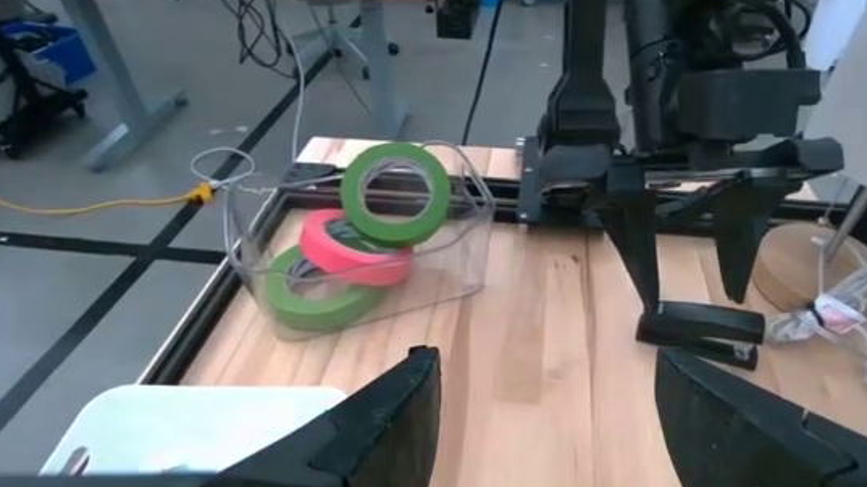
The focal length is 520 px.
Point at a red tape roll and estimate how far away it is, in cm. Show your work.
Pixel: (365, 263)
Edges: (304, 224), (404, 280)
Size in pixels = √((404 − 304)² + (280 − 224)²) = 115 px
True size ≈ 11.8 cm
Depth = focal length × true size ÷ size in pixels = 520 × 11.8 ÷ 115 = 53.4 cm
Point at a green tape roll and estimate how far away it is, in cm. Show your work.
Pixel: (394, 233)
Edges: (341, 195), (449, 195)
Size in pixels = 449 − 341 = 108 px
True size ≈ 11.6 cm
Depth = focal length × true size ÷ size in pixels = 520 × 11.6 ÷ 108 = 55.9 cm
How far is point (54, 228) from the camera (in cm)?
195.6
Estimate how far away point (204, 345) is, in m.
0.521
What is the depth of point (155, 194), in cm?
214.0
